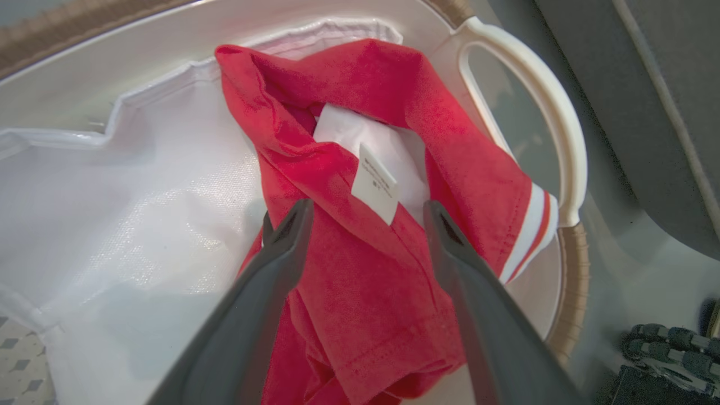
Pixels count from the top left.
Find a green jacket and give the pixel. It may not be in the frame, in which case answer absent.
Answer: absent
Estimate the camera's range to the red garment located at (360, 282). (Unit: m) Round it. It may not be in the frame, in which case answer absent.
Answer: It's roughly 0.14 m from the lens.
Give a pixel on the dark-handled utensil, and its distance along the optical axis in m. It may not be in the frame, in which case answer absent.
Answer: absent
